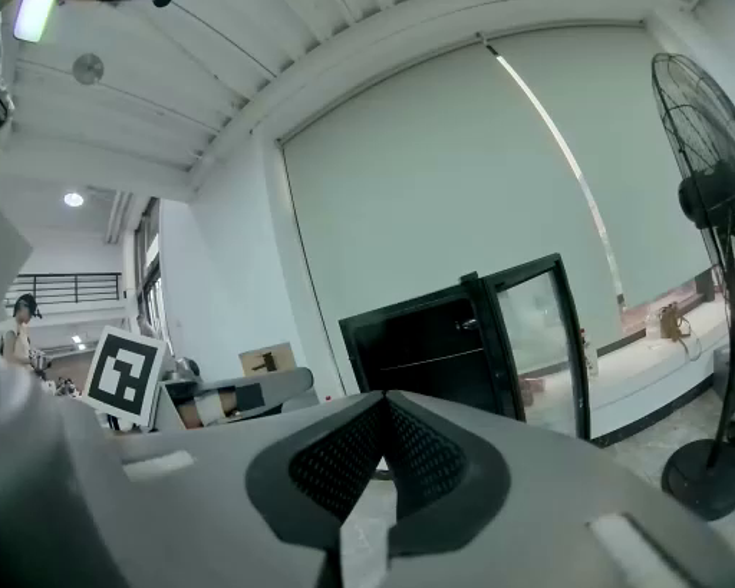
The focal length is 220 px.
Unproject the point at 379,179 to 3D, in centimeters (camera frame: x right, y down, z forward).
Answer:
(6.0, -65.0, 114.8)

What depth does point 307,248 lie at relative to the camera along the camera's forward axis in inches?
55.38

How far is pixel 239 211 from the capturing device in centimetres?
143.8

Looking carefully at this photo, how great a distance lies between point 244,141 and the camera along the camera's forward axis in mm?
1421

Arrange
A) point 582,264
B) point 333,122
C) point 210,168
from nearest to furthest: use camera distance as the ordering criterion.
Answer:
point 582,264, point 333,122, point 210,168

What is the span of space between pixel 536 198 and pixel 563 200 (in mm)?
144

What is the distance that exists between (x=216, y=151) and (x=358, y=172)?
1.379 meters

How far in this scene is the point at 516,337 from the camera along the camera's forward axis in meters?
0.384

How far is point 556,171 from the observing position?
29.40 inches

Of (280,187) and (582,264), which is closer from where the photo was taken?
(582,264)

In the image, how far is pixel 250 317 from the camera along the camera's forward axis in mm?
1420

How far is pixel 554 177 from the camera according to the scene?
0.755 meters

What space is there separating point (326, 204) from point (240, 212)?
0.674m

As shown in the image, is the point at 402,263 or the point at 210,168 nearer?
the point at 402,263

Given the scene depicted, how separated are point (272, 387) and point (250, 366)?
150.4 centimetres

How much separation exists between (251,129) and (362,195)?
114.2 cm

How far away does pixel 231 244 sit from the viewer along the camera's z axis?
1483 mm

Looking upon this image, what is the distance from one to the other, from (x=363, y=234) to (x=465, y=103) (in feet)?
3.155

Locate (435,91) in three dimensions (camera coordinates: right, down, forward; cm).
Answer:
(37.0, -120.2, 95.1)

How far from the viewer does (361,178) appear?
119.8 centimetres

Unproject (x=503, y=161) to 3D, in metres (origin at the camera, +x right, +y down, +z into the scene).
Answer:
(0.666, -0.671, 0.856)

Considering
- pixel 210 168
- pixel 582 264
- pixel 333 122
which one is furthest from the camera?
pixel 210 168
